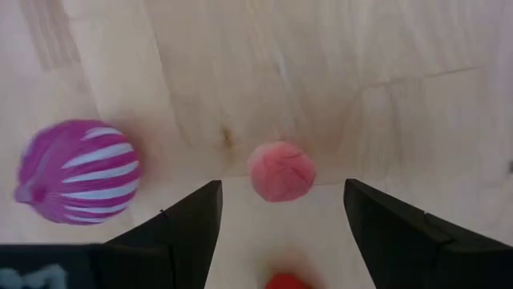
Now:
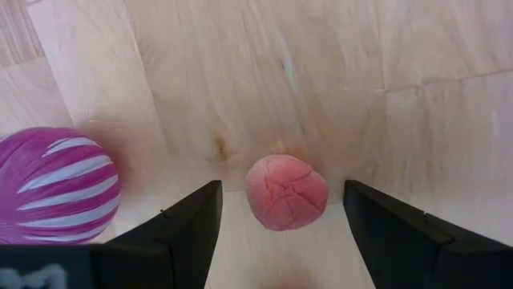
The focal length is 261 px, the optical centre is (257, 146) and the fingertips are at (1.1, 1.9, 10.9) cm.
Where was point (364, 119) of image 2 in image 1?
[344, 111]
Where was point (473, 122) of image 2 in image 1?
[431, 113]
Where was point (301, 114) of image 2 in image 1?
[293, 108]
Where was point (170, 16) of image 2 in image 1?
[187, 30]
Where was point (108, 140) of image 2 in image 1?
[131, 132]
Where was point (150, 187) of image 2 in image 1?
[166, 172]
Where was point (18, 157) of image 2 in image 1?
[59, 143]
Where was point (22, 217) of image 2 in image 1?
[62, 191]
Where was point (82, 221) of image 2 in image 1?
[108, 196]
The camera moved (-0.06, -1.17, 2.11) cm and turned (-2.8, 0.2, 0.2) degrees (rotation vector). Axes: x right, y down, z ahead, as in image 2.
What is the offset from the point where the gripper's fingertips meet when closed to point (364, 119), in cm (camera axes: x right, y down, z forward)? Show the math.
Same point in image 1: (344, 111)
Lens distortion: small
Without the rotation = (344, 111) rotated by (2.8, -0.2, -0.2) degrees = (344, 98)
Shift in y = 98 - 119 = -21 px
Pixels from centre = 98 - 146 = -48 px
Depth = (focal length * move down - pixels from centre * move ahead) / shift = (261 * (-1.17) - (-48) * 2.11) / (-21) = (-305.37 - (-101.28)) / (-21) = -204.09 / (-21) = 9.7 cm
Right of the camera = (x - centre x) * depth / focal length = (364 - 257) * 9.7 / 261 = 4.0 cm
Down from the camera = (y - centre y) * depth / focal length = (119 - 146) * 9.7 / 261 = -1.0 cm
Offset = (right, down, depth) - fingertips = (4.0, -1.0, 9.7) - (1.1, 1.9, 10.9) = (2.9, -2.9, -1.2) cm
If I closed now, would that point be between the fingertips? no
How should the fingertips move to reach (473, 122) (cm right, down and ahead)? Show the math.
Same point in image 1: (431, 113)
Lens distortion: small
Without the rotation = (431, 113) rotated by (2.8, -0.2, -0.2) degrees = (431, 99)
Shift in x = 431 - 473 = -42 px
Pixels from centre = 431 - 257 = 174 px
Depth = (focal length * move right - pixels from centre * move ahead) / shift = (261 * (-0.06) - 174 * 2.11) / (-42) = (-15.66 - 367.14) / (-42) = -382.8 / (-42) = 9.1 cm
Right of the camera ~ 7.7 cm
Down from the camera ~ -0.8 cm
Offset = (right, down, depth) - fingertips = (7.7, -0.8, 9.1) - (1.1, 1.9, 10.9) = (6.6, -2.7, -1.8) cm
If I closed now, would that point be between the fingertips? no
